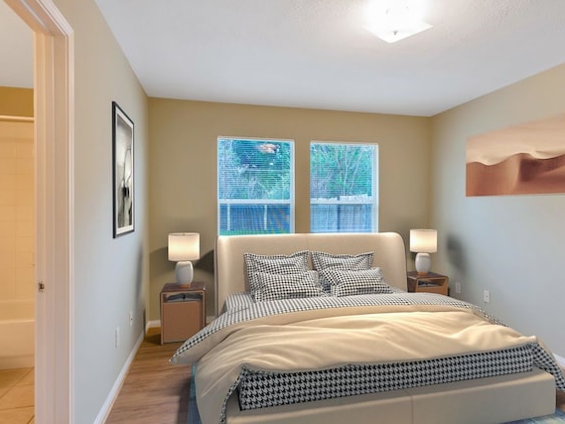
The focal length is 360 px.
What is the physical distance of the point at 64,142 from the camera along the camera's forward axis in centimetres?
163

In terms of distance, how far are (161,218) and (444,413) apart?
10.2 feet

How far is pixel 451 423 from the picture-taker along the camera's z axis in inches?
72.1

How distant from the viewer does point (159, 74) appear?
10.4 feet

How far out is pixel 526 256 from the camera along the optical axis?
10.3 ft

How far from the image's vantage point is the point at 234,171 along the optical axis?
4.08 meters

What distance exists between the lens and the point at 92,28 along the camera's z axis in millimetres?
2005

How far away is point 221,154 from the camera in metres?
4.04

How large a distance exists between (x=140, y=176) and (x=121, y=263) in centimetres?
104

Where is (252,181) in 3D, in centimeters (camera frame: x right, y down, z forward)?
(-34, -36, 413)

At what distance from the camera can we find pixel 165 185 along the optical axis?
12.7 ft

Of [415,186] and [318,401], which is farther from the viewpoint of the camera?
[415,186]

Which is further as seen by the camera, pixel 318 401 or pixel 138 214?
pixel 138 214

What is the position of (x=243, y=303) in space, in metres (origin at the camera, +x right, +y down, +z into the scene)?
(-0.32, 0.75, 2.92)

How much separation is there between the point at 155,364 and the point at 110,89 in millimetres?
2150

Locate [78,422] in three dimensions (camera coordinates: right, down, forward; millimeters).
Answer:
(-1007, 1043, 1781)

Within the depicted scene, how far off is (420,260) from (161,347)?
2.79 m

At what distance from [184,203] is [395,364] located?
2.81 m

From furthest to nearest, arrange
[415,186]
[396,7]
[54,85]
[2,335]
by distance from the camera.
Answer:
[415,186] → [2,335] → [396,7] → [54,85]

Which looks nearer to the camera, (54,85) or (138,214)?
(54,85)

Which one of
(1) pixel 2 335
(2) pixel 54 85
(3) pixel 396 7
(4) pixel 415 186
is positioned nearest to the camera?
(2) pixel 54 85

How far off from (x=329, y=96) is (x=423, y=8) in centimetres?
169

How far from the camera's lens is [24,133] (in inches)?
125
